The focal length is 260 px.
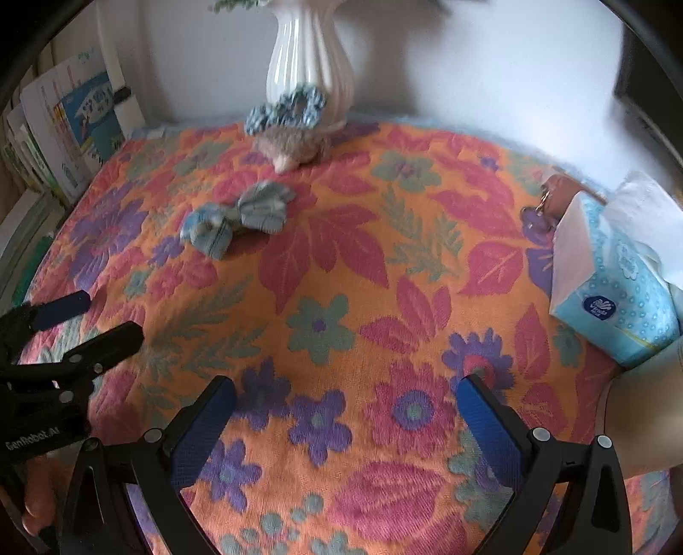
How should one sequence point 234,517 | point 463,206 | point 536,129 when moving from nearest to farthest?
point 234,517
point 463,206
point 536,129

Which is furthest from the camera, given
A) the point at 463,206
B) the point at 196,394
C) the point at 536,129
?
the point at 536,129

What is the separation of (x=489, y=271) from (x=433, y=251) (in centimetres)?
3.6

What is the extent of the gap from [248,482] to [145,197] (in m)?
0.269

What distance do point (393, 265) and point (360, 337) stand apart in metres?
0.046

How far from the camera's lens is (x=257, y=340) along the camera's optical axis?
0.119 meters

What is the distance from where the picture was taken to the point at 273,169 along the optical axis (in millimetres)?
198

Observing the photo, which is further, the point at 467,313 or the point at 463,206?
the point at 463,206

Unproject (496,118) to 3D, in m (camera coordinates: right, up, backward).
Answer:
(0.210, 0.254, -0.250)

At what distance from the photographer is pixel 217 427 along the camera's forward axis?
0.086 meters

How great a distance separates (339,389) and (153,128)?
1.656ft

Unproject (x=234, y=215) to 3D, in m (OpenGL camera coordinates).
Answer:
(-0.066, 0.053, -0.144)

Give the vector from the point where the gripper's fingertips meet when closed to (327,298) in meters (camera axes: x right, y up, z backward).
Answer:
(-0.009, 0.039, -0.001)

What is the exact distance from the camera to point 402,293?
13.1 centimetres

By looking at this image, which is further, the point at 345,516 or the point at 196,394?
the point at 196,394

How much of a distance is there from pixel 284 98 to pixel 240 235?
5.35 inches

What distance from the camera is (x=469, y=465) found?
0.086 m

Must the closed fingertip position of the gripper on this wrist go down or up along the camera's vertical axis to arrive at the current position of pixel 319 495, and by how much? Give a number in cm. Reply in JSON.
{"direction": "down", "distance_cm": 4.0}

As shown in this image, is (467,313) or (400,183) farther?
(400,183)

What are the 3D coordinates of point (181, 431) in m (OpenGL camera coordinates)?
(-0.052, -0.041, -0.065)

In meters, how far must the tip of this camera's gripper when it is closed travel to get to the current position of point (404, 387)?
0.033

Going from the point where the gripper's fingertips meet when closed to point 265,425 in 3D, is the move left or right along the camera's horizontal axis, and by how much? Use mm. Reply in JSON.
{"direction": "left", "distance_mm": 34}

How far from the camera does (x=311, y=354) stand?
11.5 centimetres

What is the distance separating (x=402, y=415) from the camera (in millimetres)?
100

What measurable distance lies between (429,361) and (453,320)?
2.6cm

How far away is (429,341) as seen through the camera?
0.117 meters

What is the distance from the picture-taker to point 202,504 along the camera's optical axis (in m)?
0.077
